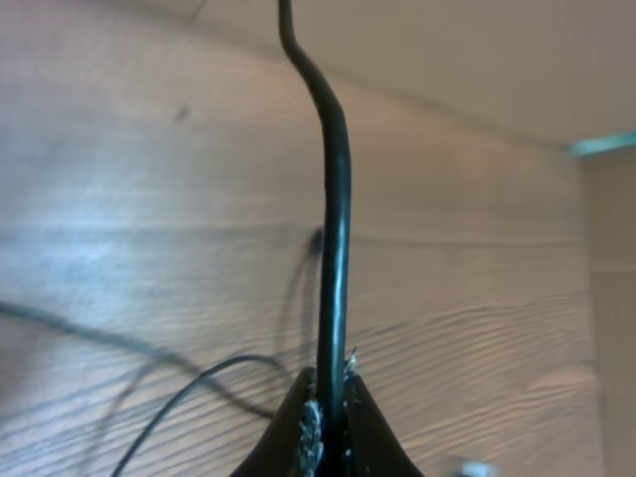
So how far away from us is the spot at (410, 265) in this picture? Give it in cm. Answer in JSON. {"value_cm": 47}
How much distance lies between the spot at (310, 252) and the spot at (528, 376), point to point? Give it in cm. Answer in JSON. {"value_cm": 42}
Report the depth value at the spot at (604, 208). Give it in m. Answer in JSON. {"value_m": 0.75}
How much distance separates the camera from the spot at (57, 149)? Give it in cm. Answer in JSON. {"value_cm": 28}
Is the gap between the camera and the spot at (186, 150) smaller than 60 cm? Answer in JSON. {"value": true}
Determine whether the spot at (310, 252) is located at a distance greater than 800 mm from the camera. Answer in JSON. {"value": false}
